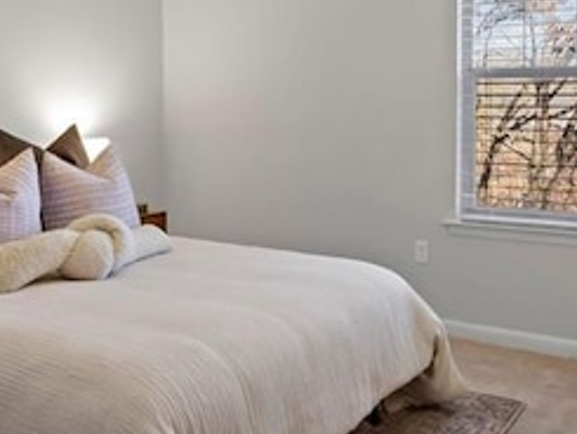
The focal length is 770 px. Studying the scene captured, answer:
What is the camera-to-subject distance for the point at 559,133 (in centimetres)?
375

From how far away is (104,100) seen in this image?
4.65 metres

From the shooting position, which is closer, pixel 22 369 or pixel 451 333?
pixel 22 369

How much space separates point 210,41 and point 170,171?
92 centimetres

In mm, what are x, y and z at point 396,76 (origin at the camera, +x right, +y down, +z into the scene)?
(599, -779, 4157)

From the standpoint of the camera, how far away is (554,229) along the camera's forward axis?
3776 mm

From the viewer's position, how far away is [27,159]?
2975 mm

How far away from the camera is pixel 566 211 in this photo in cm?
379

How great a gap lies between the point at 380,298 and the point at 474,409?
2.44 feet

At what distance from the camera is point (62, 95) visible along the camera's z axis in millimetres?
4380

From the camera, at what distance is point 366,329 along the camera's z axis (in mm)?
2652

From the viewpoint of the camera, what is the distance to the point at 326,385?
2.39m

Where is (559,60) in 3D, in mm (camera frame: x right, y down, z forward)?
(1338, -777, 3697)

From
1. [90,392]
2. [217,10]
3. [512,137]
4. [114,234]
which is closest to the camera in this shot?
[90,392]

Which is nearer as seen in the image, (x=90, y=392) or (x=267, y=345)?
(x=90, y=392)

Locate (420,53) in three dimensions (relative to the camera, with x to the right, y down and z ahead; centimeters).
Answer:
(71, -89, 406)

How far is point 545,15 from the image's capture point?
371 cm

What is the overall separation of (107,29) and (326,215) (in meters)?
1.75

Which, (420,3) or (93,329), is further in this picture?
(420,3)

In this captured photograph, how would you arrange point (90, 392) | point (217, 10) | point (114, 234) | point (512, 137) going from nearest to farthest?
point (90, 392), point (114, 234), point (512, 137), point (217, 10)

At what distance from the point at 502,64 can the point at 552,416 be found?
67.8 inches

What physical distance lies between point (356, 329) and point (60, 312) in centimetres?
95

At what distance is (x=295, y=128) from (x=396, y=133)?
26.3 inches
